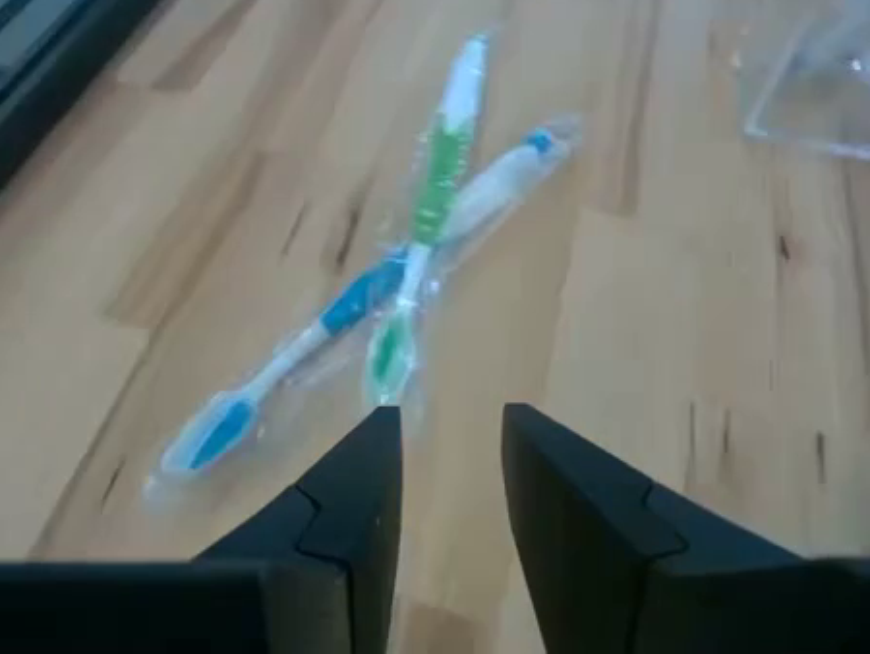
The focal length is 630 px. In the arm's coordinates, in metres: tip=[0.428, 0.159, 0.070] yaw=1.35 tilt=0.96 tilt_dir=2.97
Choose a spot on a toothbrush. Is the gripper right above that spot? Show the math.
Toothbrush: at (393, 347)
Where the gripper would land: (457, 542)
Error right in the image ≈ -0.016 m
Error up in the image ≈ 0.047 m
Image right, in the arm's axes = (cos(yaw), sin(yaw)) = (cos(1.35), sin(1.35)) = (0.219, 0.976)
Image up, in the arm's axes = (-sin(yaw), cos(yaw)) = (-0.976, 0.219)
Move = error right · image right + error up · image up = -0.016 · (0.219, 0.976) + 0.047 · (-0.976, 0.219) = (-0.049, -0.005) m
New position = tip + move = (0.428, 0.159) + (-0.049, -0.005) = (0.379, 0.154) m
Distance to move = √((-0.049)² + (-0.005)²) = 0.049 m
Lined up (within 0.02 m)? 0.049 ≥ 0.02, so no
